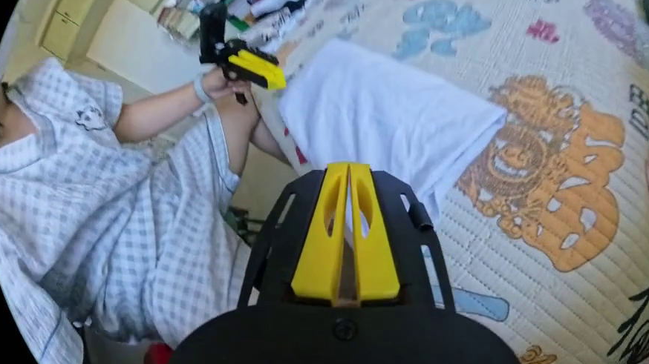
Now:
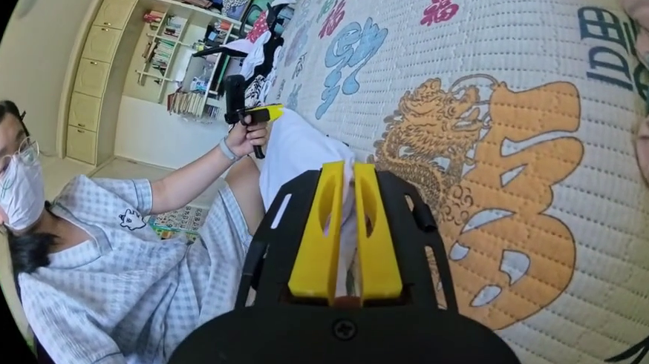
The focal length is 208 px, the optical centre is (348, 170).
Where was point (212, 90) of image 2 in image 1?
hidden
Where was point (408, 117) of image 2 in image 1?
[516, 94]
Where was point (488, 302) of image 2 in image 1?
[571, 245]
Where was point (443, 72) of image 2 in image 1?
[547, 76]
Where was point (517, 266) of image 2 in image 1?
[589, 220]
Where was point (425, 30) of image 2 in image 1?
[530, 40]
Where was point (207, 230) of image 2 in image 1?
[181, 153]
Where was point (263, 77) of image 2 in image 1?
[290, 13]
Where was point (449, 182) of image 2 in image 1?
[551, 152]
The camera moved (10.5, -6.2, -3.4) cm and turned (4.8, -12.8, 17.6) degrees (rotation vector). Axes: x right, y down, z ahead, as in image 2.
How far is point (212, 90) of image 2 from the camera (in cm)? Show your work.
Match in image 1: hidden, so can't triangulate
Estimated depth ≈ 175.1 cm
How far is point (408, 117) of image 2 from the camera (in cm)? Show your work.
Match in image 1: (516, 94)
Lens distortion: too large to triangulate
Estimated depth ≈ 14.9 cm
